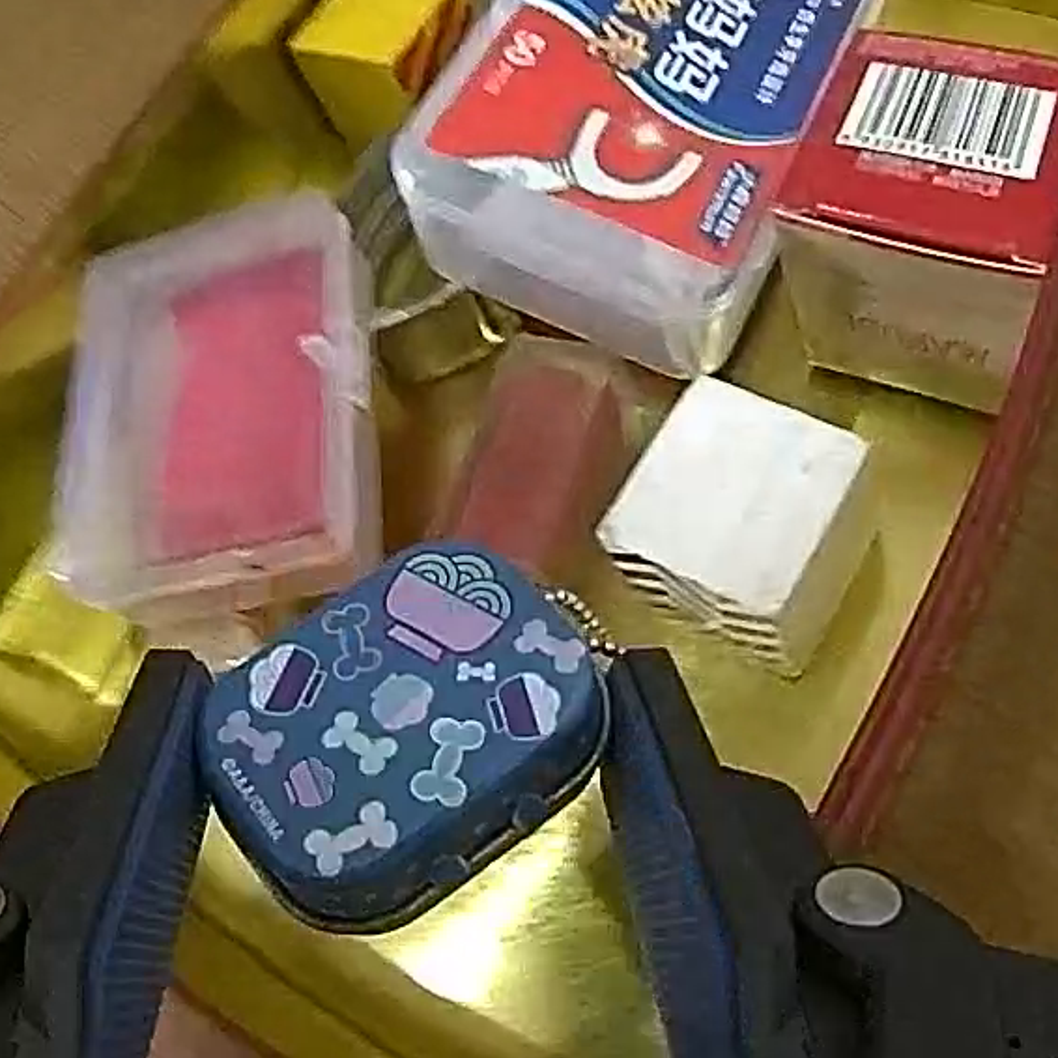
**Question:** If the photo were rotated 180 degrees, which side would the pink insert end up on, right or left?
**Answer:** right

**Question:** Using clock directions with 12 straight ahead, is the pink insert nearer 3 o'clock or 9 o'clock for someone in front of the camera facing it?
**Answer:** 3 o'clock

